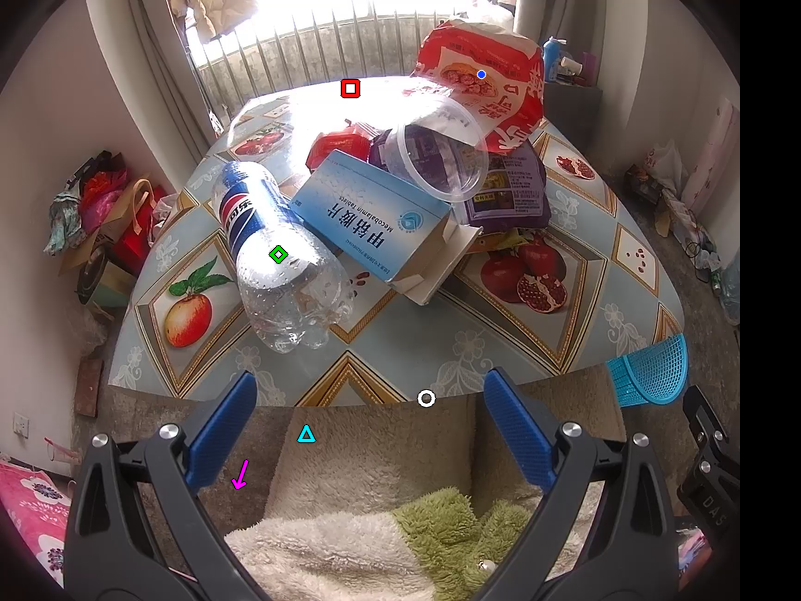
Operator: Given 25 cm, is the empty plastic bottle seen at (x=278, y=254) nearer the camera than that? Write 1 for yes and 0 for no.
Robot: 1
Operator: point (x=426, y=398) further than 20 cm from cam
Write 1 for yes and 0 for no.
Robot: 0
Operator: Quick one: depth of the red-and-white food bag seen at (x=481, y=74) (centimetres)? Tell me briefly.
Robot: Roughly 24.0 cm.
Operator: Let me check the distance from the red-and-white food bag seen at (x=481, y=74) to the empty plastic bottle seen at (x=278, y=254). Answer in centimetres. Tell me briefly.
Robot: 30.9 cm or so.
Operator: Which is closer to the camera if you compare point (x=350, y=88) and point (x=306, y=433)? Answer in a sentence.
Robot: Point (x=306, y=433) is nearer the lens.
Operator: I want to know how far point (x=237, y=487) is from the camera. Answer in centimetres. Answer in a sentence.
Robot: It's roughly 52.8 cm from the lens.
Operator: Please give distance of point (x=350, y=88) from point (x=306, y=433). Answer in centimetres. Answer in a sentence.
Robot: The distance is about 60.2 cm.
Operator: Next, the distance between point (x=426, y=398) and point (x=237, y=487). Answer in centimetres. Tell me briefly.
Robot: Approximately 66.4 cm.
